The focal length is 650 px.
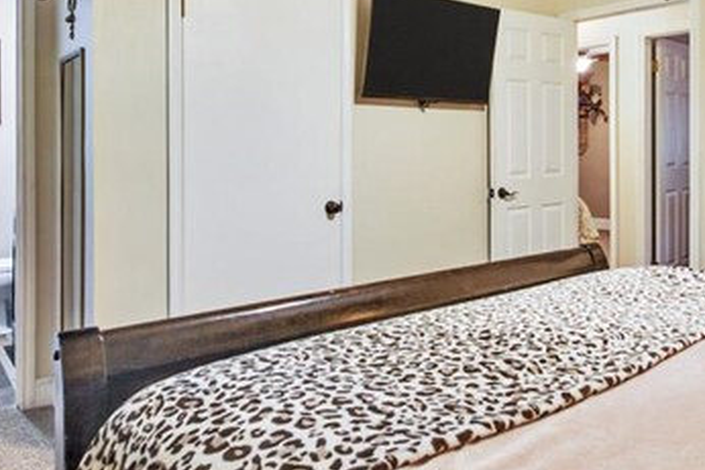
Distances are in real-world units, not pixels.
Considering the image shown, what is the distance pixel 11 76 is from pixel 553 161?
383 centimetres

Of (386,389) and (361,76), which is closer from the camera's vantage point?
(386,389)

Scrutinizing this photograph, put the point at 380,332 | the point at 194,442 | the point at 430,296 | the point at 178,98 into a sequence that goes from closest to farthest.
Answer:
the point at 194,442 < the point at 380,332 < the point at 430,296 < the point at 178,98

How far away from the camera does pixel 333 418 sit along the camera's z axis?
105 centimetres

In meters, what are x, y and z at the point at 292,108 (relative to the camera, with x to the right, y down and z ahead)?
(-0.28, -0.59, 2.97)

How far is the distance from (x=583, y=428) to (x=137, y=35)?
2.19 metres

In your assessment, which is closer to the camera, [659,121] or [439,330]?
[439,330]

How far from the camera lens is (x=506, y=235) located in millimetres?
3881

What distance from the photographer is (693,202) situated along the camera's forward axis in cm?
363

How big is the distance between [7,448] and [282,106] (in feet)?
5.89

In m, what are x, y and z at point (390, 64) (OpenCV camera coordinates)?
(0.19, -0.88, 3.27)

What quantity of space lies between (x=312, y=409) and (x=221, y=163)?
1870 millimetres

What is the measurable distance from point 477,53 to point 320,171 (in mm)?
1209

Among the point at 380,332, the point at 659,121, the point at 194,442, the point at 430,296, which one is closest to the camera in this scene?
the point at 194,442

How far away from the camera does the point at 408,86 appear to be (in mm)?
3371

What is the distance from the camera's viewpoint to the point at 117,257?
8.42ft

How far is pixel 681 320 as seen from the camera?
65.0 inches

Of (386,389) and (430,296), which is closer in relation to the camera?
(386,389)

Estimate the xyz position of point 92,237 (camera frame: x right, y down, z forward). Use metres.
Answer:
(-1.00, 0.00, 2.53)

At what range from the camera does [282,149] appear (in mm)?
2963

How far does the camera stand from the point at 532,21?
3841mm

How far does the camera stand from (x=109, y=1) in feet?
8.05

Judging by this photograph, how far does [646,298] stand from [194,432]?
4.44 feet
